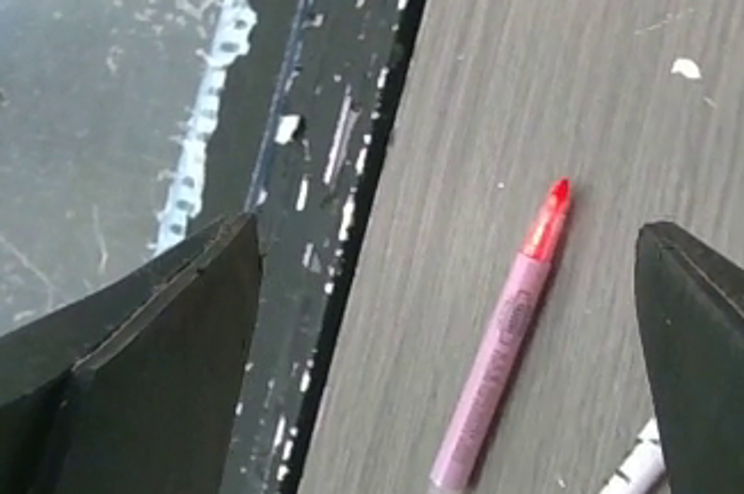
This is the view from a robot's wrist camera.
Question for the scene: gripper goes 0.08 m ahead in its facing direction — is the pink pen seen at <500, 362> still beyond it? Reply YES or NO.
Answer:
NO.
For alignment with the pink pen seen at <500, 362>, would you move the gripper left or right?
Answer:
Right.
